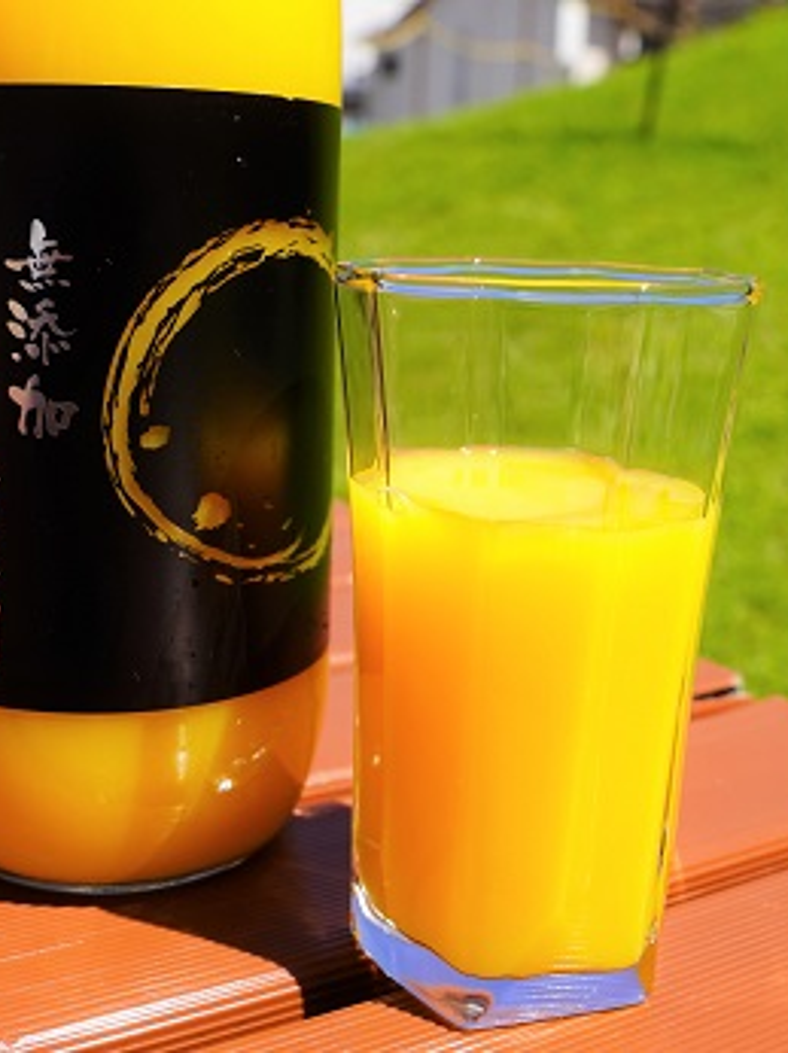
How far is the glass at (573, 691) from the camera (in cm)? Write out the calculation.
Opposite edges: (535, 262), (554, 1019)
True size ≈ 12.7 cm
Apparent size = √((554 - 535)² + (1019 - 262)²) = 757 px
Focal length ≈ 1100 px
Distance = focal length × true size / apparent size = 1100 × 12.7 / 757 = 18.5 cm
